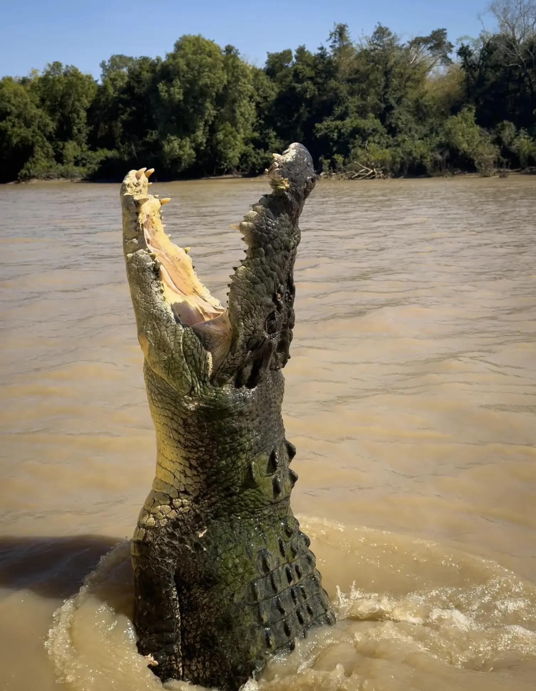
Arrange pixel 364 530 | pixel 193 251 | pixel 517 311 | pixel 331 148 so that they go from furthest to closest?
1. pixel 331 148
2. pixel 193 251
3. pixel 517 311
4. pixel 364 530

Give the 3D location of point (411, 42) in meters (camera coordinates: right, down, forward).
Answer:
(8.40, -17.70, 41.06)

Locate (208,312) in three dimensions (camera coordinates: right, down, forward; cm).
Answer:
(-22, -12, 255)

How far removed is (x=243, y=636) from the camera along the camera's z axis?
222 cm

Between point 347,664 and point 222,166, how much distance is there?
124ft

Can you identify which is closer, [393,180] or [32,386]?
[32,386]

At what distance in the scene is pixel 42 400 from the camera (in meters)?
4.86

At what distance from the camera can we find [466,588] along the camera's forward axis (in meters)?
2.97

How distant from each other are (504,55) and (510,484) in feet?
122

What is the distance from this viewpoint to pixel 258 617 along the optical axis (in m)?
2.23

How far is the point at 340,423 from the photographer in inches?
181

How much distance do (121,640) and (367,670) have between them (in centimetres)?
84

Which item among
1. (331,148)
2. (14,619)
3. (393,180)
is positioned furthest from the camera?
(331,148)

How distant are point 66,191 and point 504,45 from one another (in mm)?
22915

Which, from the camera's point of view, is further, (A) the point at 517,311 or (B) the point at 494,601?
(A) the point at 517,311

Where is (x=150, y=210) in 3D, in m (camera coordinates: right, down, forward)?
(-0.41, -0.47, 2.46)

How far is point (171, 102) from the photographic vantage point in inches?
1441

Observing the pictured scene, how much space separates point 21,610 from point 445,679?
1.59m

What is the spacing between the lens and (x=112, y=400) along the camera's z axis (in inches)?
191

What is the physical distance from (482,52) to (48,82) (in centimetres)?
2482

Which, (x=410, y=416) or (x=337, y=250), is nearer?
(x=410, y=416)

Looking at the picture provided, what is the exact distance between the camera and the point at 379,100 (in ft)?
126

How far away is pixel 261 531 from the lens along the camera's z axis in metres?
2.32
